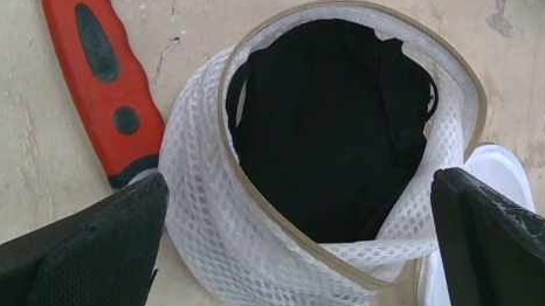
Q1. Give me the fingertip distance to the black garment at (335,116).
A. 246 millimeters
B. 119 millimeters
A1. B.

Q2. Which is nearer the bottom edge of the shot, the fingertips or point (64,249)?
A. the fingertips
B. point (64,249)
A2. B.

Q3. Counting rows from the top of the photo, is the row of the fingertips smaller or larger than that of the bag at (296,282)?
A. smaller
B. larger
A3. A.

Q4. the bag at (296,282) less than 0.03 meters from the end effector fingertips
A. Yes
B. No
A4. B.

